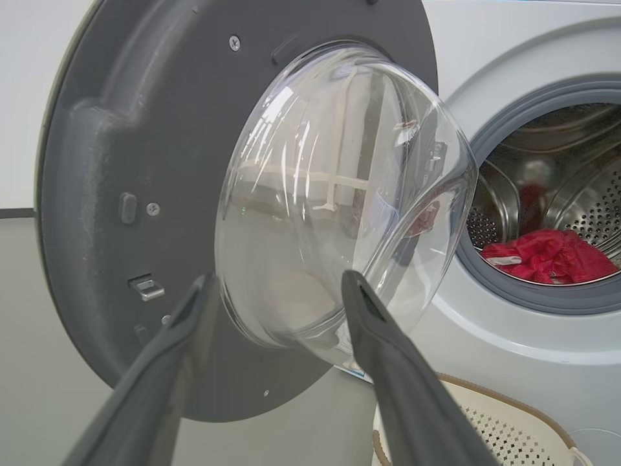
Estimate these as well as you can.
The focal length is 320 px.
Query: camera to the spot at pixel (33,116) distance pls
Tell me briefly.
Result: The camera is 1.060 m from the spot at pixel (33,116).
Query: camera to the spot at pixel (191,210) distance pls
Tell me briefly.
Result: The camera is 0.152 m from the spot at pixel (191,210).
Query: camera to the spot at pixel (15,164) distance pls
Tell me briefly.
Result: The camera is 1.106 m from the spot at pixel (15,164).
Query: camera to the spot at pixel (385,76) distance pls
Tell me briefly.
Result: The camera is 0.217 m from the spot at pixel (385,76).
